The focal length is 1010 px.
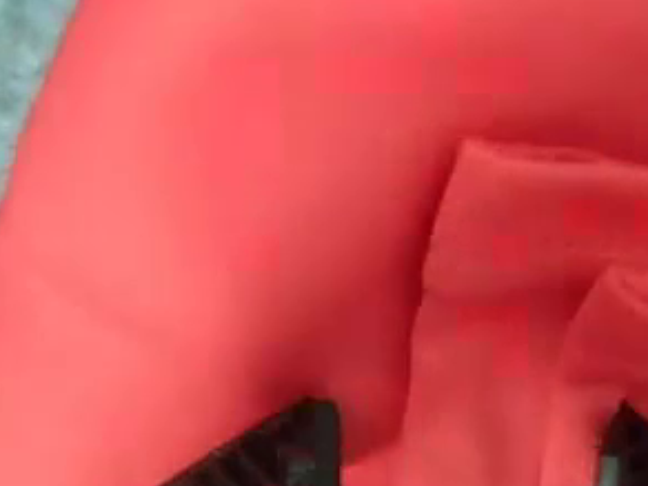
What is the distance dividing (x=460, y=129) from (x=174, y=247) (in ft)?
0.125

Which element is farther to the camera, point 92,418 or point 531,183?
point 92,418

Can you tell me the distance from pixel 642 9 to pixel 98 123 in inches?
2.48

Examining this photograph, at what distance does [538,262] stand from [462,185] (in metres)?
0.015

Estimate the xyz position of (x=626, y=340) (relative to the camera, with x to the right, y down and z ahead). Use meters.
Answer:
(0.037, 0.012, 0.120)

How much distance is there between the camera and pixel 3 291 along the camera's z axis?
138 mm

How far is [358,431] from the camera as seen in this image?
0.447ft

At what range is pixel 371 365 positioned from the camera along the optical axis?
5.23 inches

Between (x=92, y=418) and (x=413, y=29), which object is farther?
(x=92, y=418)

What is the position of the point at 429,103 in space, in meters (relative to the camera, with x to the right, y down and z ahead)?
(0.012, -0.016, 0.115)

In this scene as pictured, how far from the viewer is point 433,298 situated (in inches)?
4.89

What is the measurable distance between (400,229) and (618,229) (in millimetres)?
26

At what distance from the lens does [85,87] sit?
0.393 feet

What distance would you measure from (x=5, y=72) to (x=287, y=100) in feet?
0.125

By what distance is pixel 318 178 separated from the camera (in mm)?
120

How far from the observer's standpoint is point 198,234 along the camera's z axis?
0.125m

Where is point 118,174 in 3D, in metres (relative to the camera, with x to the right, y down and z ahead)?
(-0.024, -0.008, 0.122)

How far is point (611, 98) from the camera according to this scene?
113 mm

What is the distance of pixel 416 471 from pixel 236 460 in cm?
2.5

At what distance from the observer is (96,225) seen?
0.413 feet
